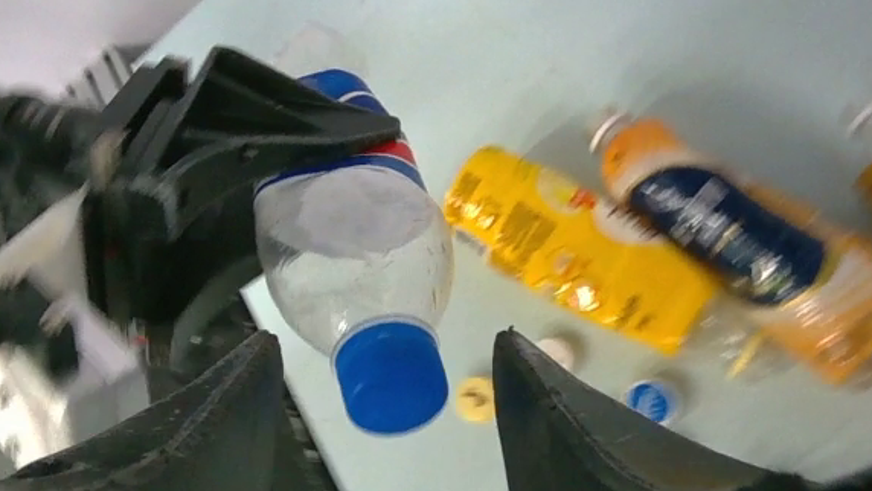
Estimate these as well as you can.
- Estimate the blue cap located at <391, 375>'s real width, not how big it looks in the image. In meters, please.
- I'd say 0.029 meters.
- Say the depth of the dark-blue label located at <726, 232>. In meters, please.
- Estimated at 0.356 meters.
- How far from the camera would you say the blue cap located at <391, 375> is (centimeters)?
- 18.0 centimeters from the camera.
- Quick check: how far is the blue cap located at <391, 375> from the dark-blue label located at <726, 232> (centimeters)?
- They're about 25.8 centimeters apart.
